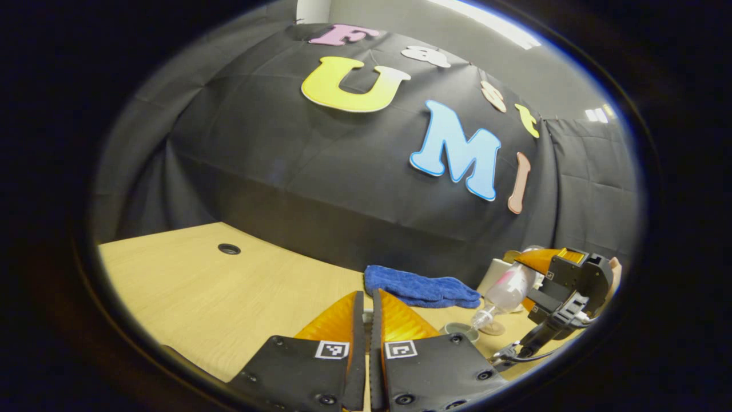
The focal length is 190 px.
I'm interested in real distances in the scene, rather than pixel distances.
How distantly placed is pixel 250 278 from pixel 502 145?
982 millimetres

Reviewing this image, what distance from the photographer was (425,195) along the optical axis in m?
0.528

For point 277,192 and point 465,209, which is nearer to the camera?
point 277,192

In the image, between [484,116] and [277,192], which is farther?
[484,116]

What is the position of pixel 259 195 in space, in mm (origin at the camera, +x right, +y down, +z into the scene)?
(-304, -50, 460)

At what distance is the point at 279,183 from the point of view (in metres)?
0.464

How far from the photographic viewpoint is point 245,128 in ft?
1.419

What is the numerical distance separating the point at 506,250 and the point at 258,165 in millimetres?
993

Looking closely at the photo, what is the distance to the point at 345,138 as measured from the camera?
19.10 inches

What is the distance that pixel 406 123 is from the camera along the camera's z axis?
0.513 meters

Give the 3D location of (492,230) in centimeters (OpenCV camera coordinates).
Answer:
(49.0, 8.5, 57.8)

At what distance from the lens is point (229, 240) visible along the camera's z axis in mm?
367

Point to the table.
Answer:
(189, 286)

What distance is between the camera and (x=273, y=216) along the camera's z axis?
473 millimetres

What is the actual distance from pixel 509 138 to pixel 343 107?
29.37 inches

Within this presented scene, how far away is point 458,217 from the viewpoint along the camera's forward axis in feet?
1.807

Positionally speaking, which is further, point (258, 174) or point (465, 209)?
point (465, 209)

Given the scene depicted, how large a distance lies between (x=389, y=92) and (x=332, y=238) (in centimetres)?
56.4

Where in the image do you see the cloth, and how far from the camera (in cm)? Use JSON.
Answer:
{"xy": [420, 289], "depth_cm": 41.0}
